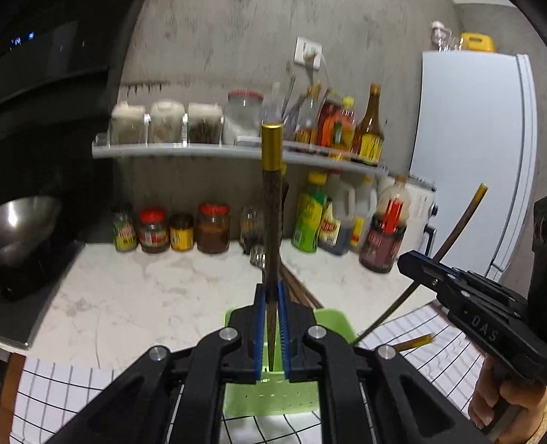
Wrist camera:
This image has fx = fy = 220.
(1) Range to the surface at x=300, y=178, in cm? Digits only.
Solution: 65.9
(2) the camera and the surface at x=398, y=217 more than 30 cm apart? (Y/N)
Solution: Y
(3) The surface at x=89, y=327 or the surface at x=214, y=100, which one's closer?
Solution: surface at x=89, y=327
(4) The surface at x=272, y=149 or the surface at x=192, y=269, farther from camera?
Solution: surface at x=192, y=269
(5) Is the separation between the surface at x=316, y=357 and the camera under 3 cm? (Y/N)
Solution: N
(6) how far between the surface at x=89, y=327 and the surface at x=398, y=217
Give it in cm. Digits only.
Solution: 77.8
